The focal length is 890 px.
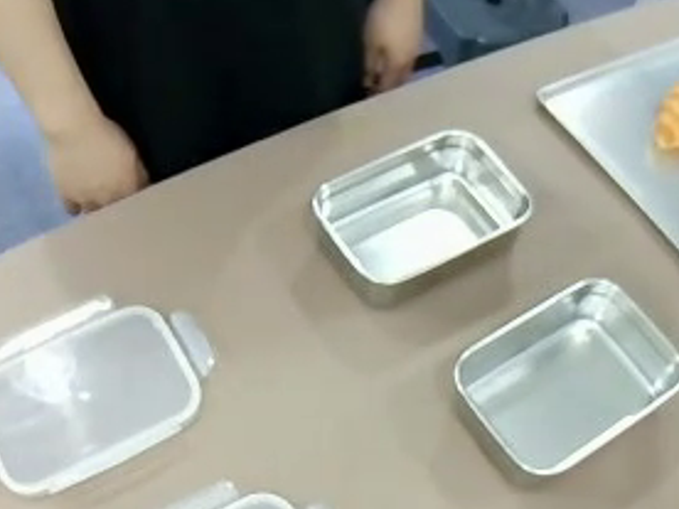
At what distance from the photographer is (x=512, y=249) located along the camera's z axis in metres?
0.85

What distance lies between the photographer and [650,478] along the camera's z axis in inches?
28.27

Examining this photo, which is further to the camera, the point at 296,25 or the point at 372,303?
the point at 296,25

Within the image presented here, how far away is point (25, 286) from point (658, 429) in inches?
23.44

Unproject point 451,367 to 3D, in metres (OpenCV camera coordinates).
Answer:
(0.098, 0.098, 0.773)

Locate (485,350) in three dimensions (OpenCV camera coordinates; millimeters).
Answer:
(122, 78, 732)

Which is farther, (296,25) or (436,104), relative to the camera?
(436,104)

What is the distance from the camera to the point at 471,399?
27.41 inches

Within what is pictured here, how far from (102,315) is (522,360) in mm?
379

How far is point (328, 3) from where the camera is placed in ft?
3.02

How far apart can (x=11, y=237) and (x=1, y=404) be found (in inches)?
51.50

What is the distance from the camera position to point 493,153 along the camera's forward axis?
0.85m

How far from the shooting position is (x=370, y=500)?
2.290ft

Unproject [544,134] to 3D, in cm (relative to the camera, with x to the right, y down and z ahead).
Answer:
(22.2, -13.4, 95.0)

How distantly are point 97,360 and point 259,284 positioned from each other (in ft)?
0.54

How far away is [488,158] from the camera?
85.6 centimetres

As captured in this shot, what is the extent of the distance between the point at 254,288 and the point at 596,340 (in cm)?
31.6

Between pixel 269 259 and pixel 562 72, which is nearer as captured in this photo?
pixel 269 259

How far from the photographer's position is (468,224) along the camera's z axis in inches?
34.37

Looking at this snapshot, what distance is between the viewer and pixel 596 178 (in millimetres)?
917

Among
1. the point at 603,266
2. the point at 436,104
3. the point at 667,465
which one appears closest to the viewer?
the point at 667,465

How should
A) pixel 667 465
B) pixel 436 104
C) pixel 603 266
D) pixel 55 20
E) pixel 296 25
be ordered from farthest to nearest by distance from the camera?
pixel 436 104 > pixel 296 25 > pixel 603 266 > pixel 55 20 > pixel 667 465

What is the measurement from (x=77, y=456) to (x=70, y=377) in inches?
3.03
